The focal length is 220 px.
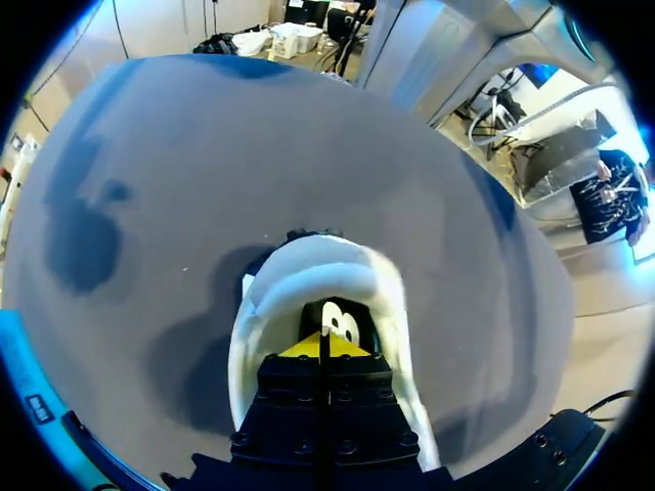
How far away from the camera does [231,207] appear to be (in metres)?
0.174

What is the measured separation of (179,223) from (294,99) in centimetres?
19.4

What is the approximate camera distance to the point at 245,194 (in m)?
0.179

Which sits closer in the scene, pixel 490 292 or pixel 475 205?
pixel 490 292

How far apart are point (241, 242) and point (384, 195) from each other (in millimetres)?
143

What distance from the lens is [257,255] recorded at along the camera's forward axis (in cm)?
17.0

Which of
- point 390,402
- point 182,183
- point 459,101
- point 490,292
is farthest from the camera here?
point 459,101

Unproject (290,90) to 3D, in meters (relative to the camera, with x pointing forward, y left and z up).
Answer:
(0.220, 0.046, 0.206)

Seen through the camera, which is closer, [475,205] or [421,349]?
[421,349]

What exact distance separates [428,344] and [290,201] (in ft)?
0.623

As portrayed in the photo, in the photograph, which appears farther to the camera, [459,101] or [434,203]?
[459,101]

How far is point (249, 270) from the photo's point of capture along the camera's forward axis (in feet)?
0.544

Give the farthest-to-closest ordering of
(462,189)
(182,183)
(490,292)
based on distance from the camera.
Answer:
(462,189)
(490,292)
(182,183)

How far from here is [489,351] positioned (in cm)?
19.6

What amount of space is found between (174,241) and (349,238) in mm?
157

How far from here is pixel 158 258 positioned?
15.0 cm

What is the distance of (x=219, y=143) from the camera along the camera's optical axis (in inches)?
7.28

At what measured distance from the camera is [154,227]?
6.06 inches

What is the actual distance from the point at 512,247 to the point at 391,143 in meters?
0.245

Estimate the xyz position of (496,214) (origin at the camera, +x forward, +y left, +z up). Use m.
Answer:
(0.249, -0.259, 0.055)

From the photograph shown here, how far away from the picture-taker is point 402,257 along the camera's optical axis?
19.6 cm

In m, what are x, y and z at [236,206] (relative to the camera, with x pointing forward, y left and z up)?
(0.175, 0.078, 0.039)
